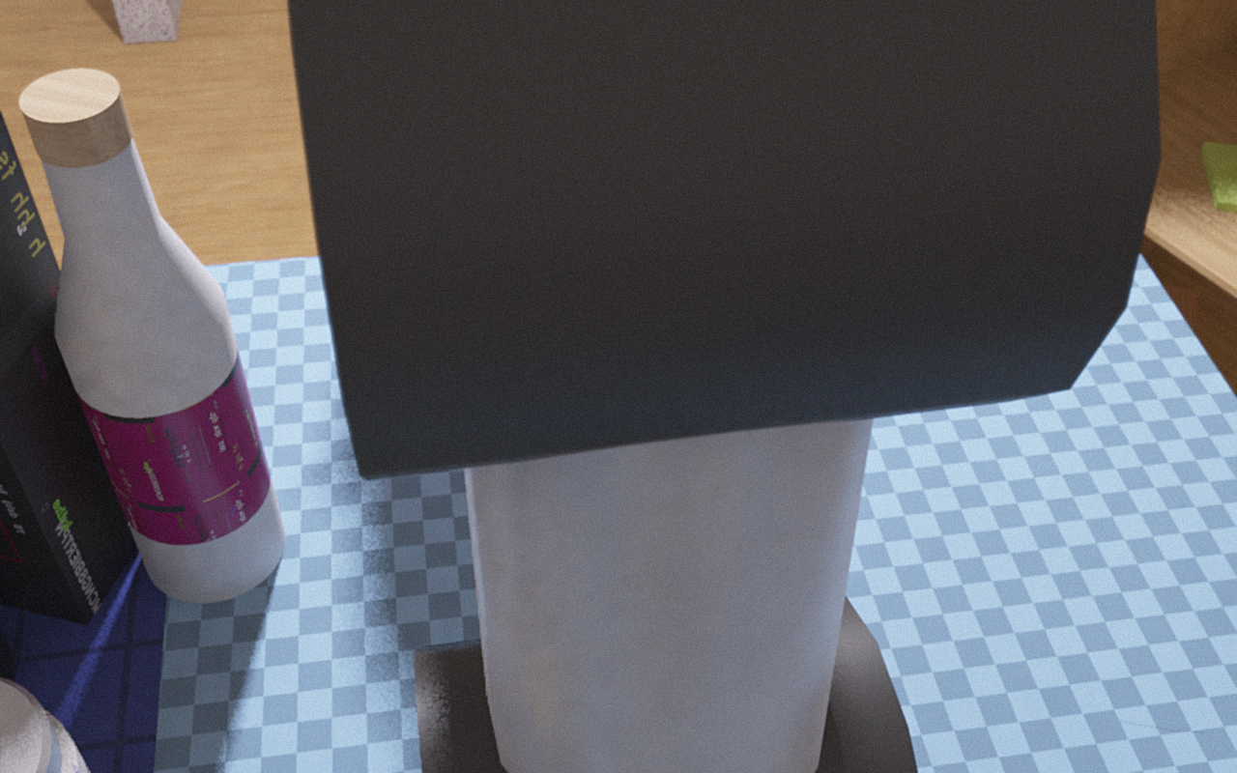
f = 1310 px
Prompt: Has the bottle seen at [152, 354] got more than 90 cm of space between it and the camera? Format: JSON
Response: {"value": false}

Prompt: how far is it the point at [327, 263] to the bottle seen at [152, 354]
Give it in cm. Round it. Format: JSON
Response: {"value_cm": 31}

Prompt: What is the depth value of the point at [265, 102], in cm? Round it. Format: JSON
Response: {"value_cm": 221}

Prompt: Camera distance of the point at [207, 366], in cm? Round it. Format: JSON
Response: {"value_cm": 47}

